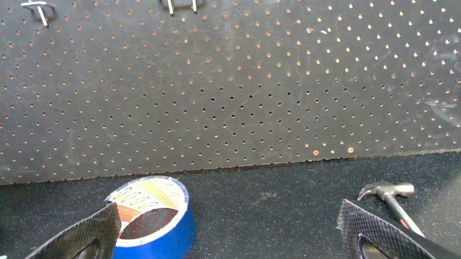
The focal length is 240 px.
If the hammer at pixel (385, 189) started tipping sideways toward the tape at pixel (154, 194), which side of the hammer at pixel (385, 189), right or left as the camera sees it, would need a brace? left
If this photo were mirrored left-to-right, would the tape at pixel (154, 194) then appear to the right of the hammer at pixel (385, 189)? yes
